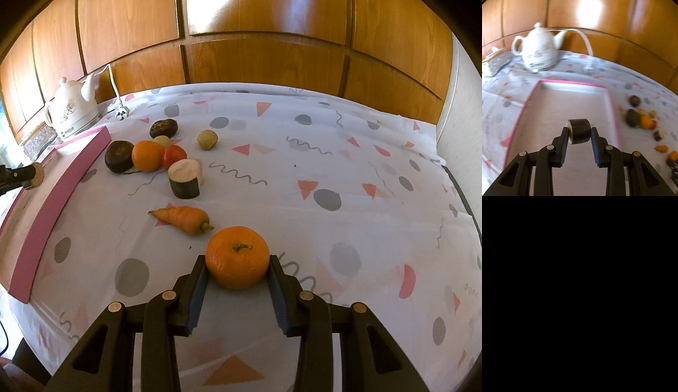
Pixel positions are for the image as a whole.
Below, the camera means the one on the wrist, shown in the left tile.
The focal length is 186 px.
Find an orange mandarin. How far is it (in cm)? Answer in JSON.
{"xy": [237, 257], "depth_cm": 9.7}
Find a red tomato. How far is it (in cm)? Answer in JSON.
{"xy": [174, 154], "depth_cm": 18.2}
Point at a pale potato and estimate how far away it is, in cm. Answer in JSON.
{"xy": [207, 139], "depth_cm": 21.4}
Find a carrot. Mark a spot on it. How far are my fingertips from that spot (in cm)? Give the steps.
Where the fingertips would meet: at (238, 260), depth ~ 12.9 cm
Carrot: at (184, 219), depth ~ 13.7 cm
Ahead = object depth - fingertip depth = 13.7 - 12.9 = 0.8 cm
Right of the fingertips ~ -4.1 cm
Down from the fingertips ~ -3.0 cm
Total distance = sqrt(ahead**2 + right**2 + down**2) = sqrt(0.8**2 + (-4.1)**2 + (-3.0)**2) = 5.1 cm
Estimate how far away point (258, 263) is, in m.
0.098
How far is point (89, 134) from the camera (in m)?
0.243
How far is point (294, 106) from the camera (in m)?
0.262
